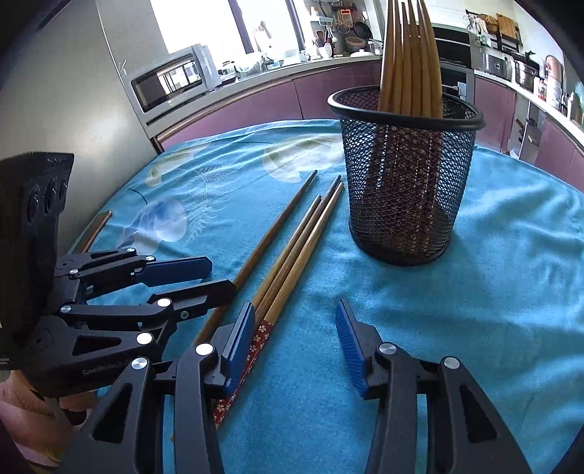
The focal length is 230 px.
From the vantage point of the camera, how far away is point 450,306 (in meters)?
0.11

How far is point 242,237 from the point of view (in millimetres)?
190

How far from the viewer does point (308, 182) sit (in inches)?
8.57

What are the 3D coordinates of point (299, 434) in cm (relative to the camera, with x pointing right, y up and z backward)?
(0.3, -9.3, -8.6)

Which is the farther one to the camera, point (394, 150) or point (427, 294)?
point (427, 294)

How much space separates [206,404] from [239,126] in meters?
0.93

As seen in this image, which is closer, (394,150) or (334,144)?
(394,150)

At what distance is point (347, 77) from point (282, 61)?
1.768 feet

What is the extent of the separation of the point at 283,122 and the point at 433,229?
32.5 centimetres

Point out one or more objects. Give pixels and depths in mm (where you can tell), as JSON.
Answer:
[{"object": "grey wall", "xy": [73, 91]}, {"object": "microwave", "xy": [171, 78], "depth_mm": 597}, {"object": "windows", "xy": [263, 32]}]

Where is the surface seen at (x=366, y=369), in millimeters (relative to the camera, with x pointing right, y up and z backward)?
(26, -42, -70)

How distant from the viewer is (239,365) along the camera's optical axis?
81 millimetres

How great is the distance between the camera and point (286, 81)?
0.85 m

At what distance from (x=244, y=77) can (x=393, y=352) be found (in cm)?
160.3

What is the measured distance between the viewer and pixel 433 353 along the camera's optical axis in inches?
3.72

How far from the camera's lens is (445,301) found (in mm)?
111

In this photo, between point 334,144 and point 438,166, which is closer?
point 438,166

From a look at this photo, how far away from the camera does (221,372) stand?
70 mm
